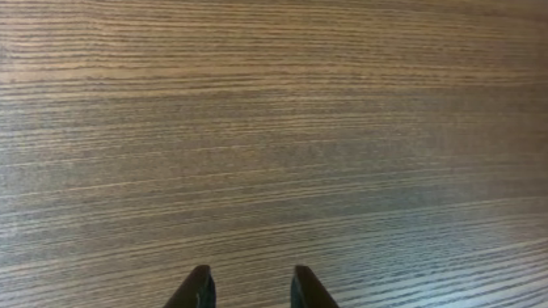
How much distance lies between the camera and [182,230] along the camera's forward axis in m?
0.23

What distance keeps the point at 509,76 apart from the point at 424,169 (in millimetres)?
106

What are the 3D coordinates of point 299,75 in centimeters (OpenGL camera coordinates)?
(1.5, 4.8, -25.9)

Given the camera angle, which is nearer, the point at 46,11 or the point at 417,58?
the point at 46,11

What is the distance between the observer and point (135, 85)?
0.735ft

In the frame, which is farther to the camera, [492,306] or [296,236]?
[492,306]

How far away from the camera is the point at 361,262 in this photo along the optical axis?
276 mm

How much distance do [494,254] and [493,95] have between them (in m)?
0.12

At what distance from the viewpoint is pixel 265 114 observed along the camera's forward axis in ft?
0.82

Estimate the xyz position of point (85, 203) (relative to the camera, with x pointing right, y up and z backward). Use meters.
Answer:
(-0.097, -0.026, -0.216)

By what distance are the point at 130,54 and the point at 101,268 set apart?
0.11 metres

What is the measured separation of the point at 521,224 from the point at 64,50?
33.2cm

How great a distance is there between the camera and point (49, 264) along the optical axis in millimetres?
210

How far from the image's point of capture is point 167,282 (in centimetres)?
23.1

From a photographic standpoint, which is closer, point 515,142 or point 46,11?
point 46,11

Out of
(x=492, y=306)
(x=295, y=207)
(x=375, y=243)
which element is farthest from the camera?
(x=492, y=306)

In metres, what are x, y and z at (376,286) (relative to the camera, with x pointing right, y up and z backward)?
(0.066, -0.085, -0.280)

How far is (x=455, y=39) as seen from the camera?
303 mm

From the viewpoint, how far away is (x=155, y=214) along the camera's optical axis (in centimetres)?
22.9

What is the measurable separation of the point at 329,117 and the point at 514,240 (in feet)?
0.58

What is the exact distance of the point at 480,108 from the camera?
1.024 feet

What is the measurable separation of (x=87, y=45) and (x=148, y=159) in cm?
6.8

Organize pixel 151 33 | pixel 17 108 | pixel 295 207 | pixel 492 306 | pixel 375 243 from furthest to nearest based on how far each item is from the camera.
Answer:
pixel 492 306 → pixel 375 243 → pixel 295 207 → pixel 151 33 → pixel 17 108
